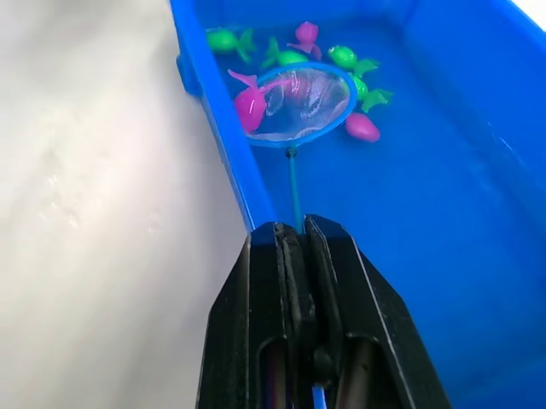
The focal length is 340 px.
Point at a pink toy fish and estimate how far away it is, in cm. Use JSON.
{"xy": [361, 128], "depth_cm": 22.3}
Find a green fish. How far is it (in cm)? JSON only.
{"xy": [223, 40], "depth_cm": 24.5}
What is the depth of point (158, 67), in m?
0.270
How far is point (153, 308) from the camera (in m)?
0.179
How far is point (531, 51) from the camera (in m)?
0.202
